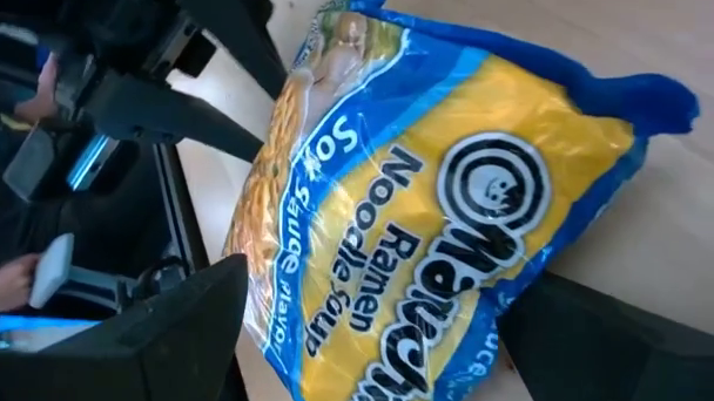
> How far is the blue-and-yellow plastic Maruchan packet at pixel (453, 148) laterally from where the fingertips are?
Estimate: 0.013 meters to the right.
